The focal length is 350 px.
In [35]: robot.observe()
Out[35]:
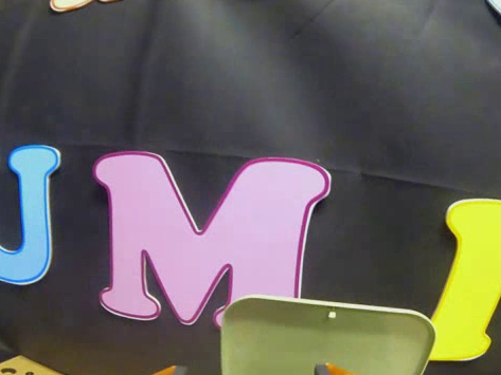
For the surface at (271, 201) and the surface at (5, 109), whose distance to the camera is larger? The surface at (5, 109)
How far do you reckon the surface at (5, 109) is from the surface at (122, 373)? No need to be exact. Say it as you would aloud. Sixty-five centimetres
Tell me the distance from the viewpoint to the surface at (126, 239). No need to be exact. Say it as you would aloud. Forty-eight centimetres
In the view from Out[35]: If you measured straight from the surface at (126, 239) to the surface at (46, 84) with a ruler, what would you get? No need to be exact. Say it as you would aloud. Thirty-five centimetres
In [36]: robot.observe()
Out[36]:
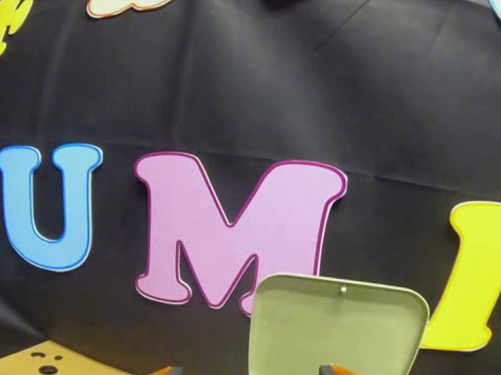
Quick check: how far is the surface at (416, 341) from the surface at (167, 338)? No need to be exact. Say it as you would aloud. Fifty centimetres
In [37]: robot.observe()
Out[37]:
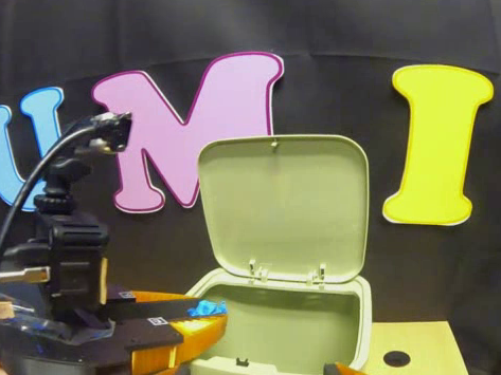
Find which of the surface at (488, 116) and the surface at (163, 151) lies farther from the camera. The surface at (163, 151)
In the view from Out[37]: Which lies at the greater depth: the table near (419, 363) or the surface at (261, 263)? The table near (419, 363)
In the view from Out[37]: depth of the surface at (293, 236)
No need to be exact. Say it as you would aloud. Thirty-nine centimetres
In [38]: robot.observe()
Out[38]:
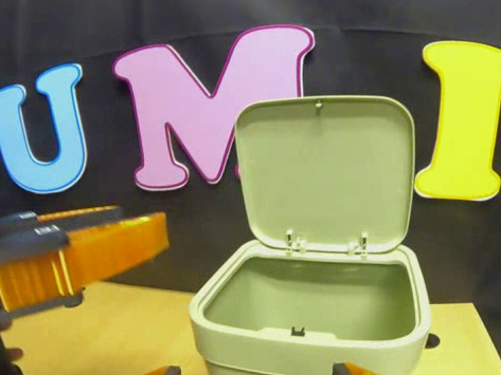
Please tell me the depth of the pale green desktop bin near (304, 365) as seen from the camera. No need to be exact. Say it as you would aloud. Twenty-one centimetres
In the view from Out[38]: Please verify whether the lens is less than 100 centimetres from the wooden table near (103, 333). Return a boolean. True
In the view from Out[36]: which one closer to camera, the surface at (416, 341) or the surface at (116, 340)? The surface at (416, 341)
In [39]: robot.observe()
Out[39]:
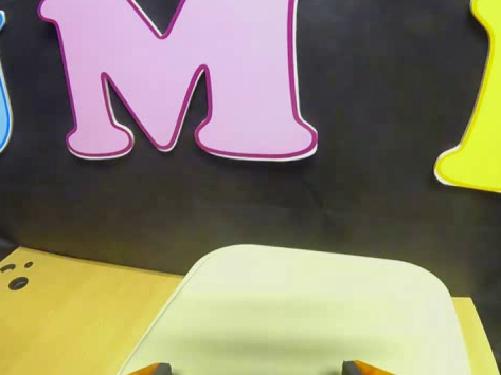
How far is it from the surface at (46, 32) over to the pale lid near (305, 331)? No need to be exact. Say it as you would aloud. Forty-nine centimetres
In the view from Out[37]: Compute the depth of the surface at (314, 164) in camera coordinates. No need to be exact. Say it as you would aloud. Thirty-five centimetres
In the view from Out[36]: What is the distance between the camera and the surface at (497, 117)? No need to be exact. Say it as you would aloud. Forty-two centimetres
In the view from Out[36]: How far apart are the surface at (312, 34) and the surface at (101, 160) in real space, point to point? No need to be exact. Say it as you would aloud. Forty-four centimetres
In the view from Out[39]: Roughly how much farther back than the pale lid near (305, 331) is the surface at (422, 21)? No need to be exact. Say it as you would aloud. Ten centimetres
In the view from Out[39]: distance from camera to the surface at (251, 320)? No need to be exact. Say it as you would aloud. Twenty centimetres
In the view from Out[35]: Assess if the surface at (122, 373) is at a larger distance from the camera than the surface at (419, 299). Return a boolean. True
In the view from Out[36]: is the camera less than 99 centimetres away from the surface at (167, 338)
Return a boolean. True
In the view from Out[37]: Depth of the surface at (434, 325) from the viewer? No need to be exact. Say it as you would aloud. Sixty-two centimetres
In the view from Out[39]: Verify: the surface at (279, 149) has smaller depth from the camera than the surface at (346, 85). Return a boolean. False
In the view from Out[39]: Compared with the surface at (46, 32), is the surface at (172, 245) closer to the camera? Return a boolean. False
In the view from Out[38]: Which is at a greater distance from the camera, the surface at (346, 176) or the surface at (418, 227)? The surface at (418, 227)
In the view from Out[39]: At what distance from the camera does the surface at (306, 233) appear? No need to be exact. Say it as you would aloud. Forty-nine centimetres
